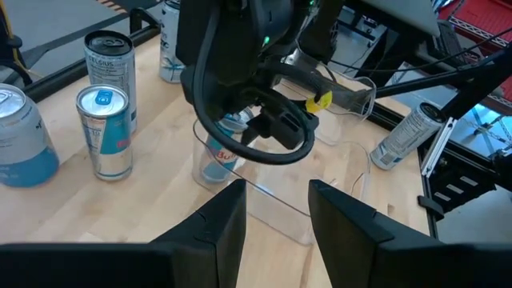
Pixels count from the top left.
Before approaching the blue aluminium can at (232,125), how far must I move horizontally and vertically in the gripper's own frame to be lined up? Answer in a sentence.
Move the gripper 43 millimeters left and 29 millimeters down.
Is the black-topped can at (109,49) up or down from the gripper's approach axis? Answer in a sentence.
To aim directly at the black-topped can at (109,49), the end effector must shift, in its own frame, up.
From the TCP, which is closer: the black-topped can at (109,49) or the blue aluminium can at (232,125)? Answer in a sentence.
Go with the blue aluminium can.
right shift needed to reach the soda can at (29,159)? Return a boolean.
false
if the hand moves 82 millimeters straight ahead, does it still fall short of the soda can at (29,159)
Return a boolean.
true
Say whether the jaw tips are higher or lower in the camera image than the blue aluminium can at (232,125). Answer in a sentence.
In the camera image, the jaw tips appear lower than the blue aluminium can at (232,125).
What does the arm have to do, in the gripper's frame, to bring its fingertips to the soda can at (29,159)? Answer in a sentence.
The TCP reaches the soda can at (29,159) after a tool-frame translation of 277 millimeters left, 61 millimeters down and 177 millimeters forward.
